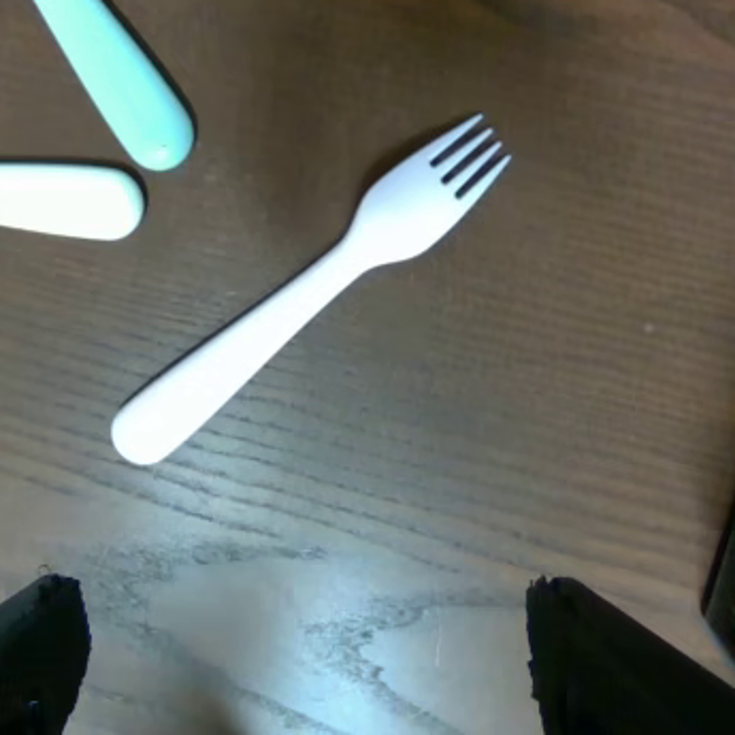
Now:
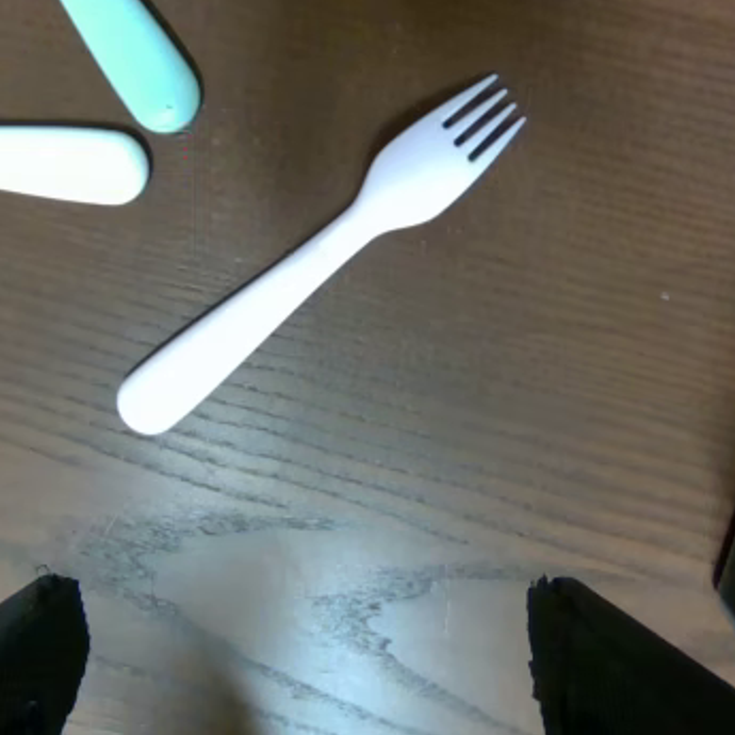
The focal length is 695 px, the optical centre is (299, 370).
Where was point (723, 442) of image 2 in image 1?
[708, 470]
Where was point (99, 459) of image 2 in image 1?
[93, 488]
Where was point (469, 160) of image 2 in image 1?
[456, 197]
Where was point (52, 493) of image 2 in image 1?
[46, 522]
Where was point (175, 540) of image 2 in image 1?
[169, 569]
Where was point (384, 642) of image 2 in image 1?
[376, 670]
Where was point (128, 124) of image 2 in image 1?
[124, 162]
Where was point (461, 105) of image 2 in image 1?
[448, 144]
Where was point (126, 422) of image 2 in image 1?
[120, 453]
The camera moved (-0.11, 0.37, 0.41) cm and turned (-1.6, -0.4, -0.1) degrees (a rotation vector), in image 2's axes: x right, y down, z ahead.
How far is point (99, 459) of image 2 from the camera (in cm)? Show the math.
Same point in image 1: (93, 488)
Lens distortion: small
Without the rotation = (93, 488) rotated by (1.6, 0.4, 0.1) degrees = (99, 468)
Shift in y = 468 - 459 = 9 px, too small to triangulate
Depth by eye ≈ 24.1 cm
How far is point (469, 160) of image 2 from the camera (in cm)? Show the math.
Same point in image 1: (456, 197)
Lens distortion: small
Without the rotation = (456, 197) rotated by (1.6, 0.4, 0.1) degrees = (463, 176)
Shift in y = 176 - 160 = 16 px
Pixels from centre = 176 - 370 = -194 px
Depth = (focal length · move down - pixels from centre · move ahead) / shift = (695 · 0.37 - (-194) · 0.41) / 16 = (257.15 - (-79.54)) / 16 = 336.69 / 16 = 21.0 cm
